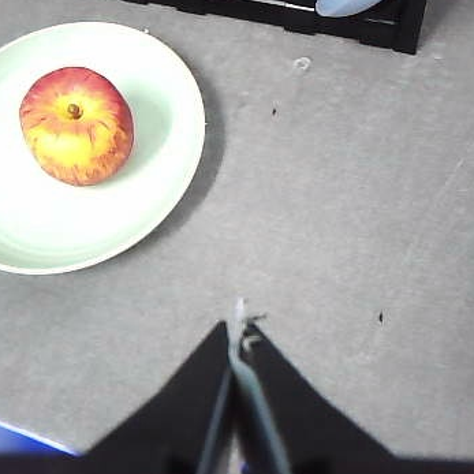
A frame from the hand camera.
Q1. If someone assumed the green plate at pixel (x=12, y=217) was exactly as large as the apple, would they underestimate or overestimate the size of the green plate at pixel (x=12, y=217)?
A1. underestimate

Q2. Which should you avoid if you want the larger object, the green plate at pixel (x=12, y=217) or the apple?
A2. the apple

